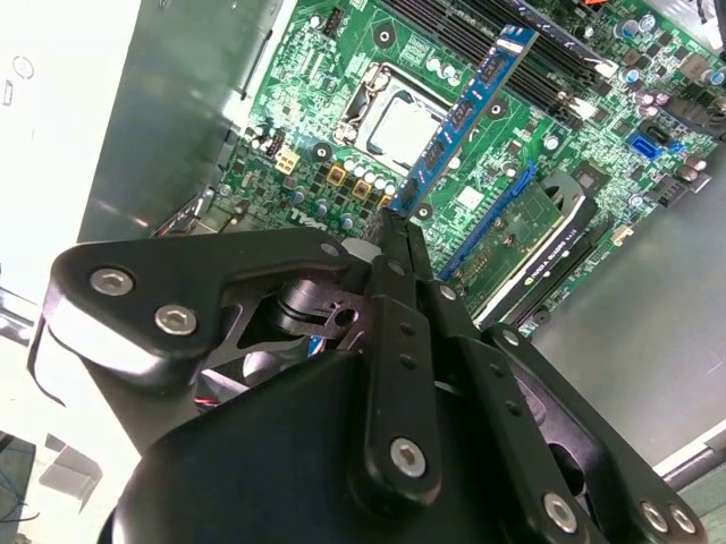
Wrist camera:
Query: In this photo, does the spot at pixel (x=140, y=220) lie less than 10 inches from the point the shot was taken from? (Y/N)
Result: Y
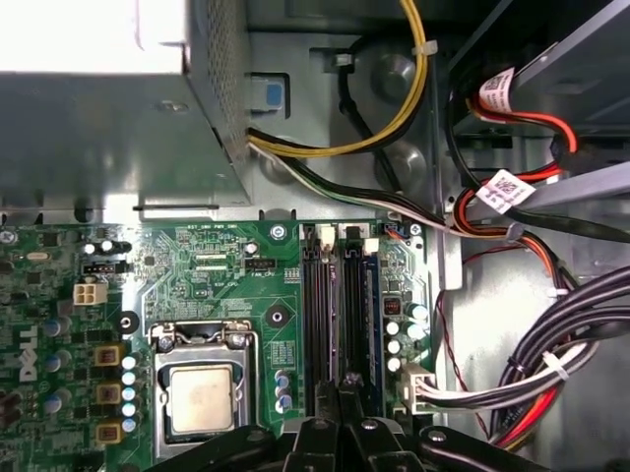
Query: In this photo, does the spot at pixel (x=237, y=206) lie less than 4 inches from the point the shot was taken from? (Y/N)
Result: N
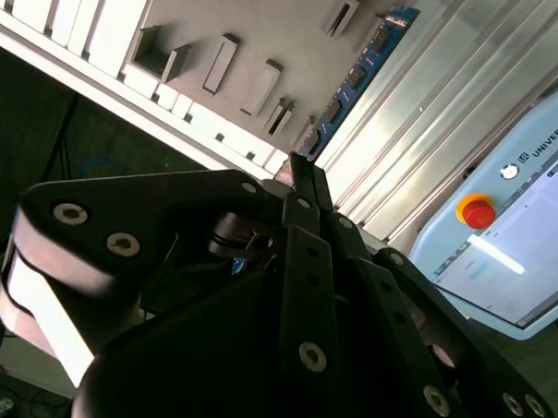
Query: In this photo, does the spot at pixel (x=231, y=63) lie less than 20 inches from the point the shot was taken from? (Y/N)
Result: Y
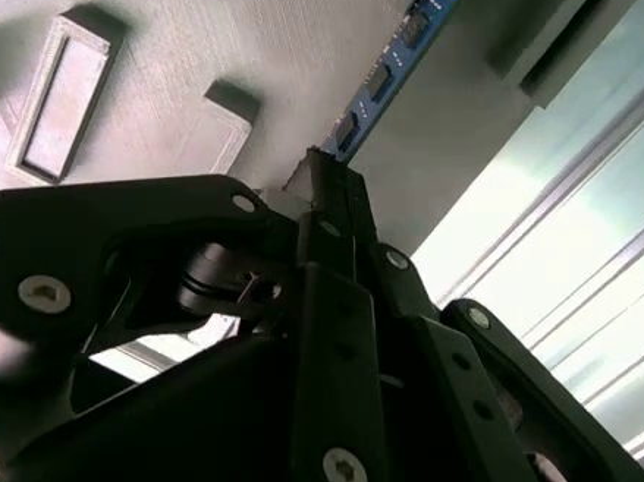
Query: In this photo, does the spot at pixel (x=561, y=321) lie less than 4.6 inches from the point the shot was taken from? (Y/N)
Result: N
